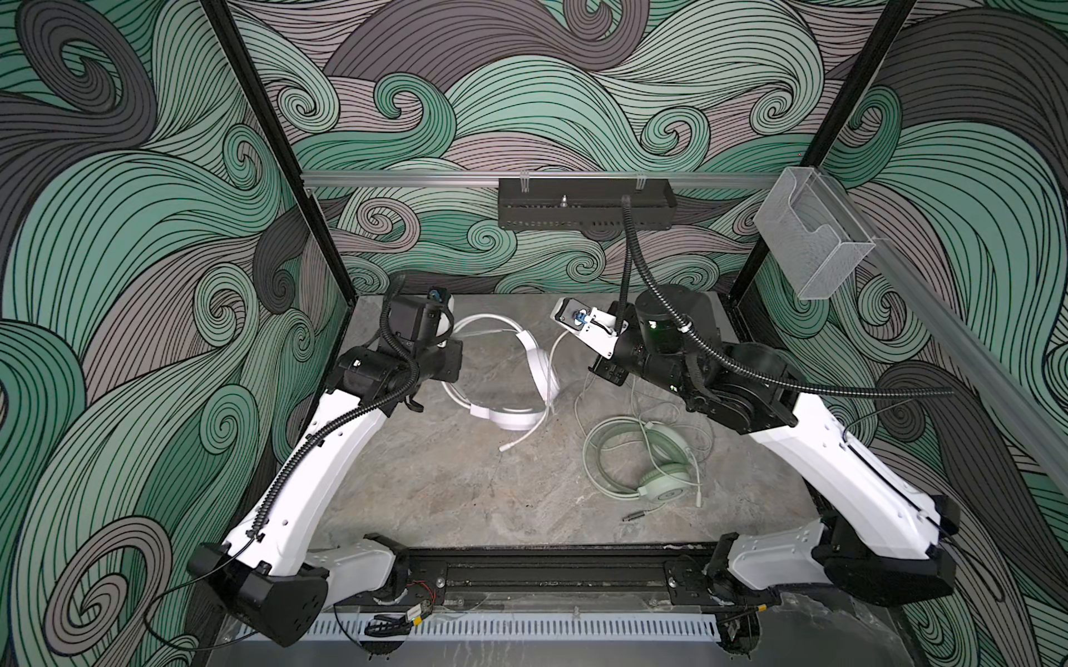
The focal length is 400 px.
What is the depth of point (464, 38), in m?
0.784
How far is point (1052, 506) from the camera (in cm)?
52.5
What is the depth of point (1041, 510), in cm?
53.6
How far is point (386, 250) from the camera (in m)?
1.178
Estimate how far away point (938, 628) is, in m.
0.665
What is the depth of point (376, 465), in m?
0.902
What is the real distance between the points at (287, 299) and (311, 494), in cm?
70.2
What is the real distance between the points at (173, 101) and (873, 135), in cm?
126.9
